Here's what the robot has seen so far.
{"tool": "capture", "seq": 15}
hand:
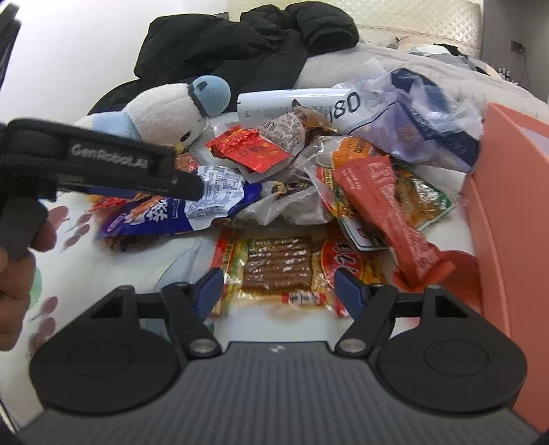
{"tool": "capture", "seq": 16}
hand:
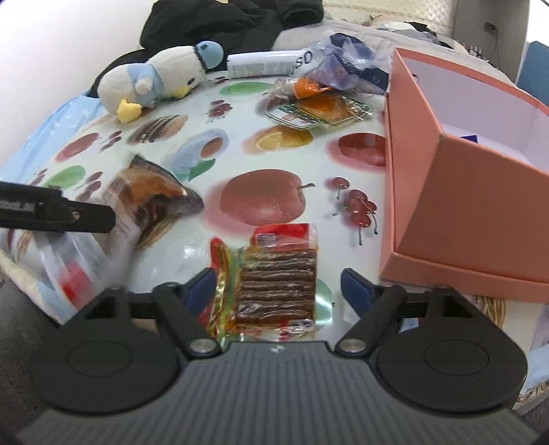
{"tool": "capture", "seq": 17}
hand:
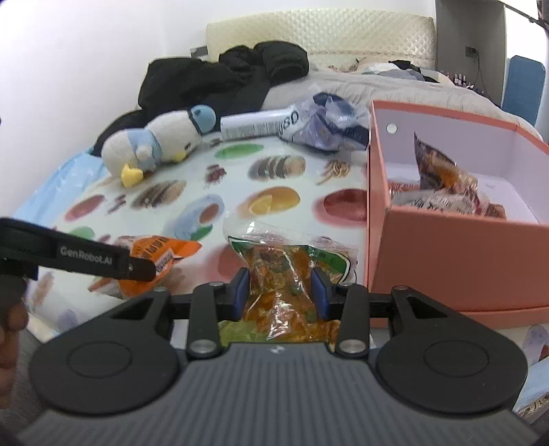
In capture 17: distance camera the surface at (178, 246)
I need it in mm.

225 mm.

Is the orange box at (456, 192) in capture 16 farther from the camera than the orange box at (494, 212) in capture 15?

No.

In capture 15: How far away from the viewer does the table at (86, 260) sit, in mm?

207 mm.

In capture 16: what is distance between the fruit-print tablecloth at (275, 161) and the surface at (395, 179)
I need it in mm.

135 mm.

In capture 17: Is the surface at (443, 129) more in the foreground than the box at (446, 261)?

No.

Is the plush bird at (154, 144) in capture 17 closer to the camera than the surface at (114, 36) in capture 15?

Yes.

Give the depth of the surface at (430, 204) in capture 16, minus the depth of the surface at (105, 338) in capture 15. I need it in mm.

67 mm.

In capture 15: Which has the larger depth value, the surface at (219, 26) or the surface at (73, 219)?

The surface at (219, 26).

